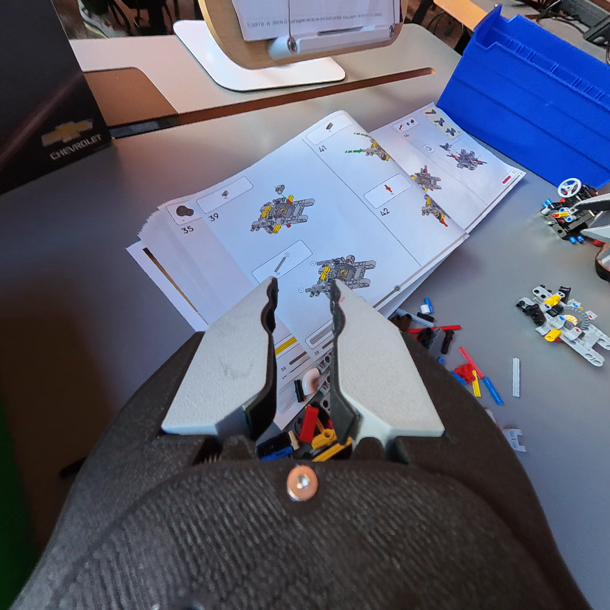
Operator: What distance is pixel (215, 303) from the camera at? In cm, please.
Robot: around 20.8 cm
Operator: Please compare pixel (406, 193) and pixel (424, 25) and say which is nearer to the camera.
Robot: pixel (406, 193)
Operator: How far does the camera sit from pixel (234, 279)? In cm, please.
Robot: around 22.1 cm
Operator: How far does the camera sit from pixel (558, 126)? In cm, please.
Robot: around 37.1 cm
Operator: Depth reading at pixel (315, 168)? In cm, please.
Robot: around 25.6 cm
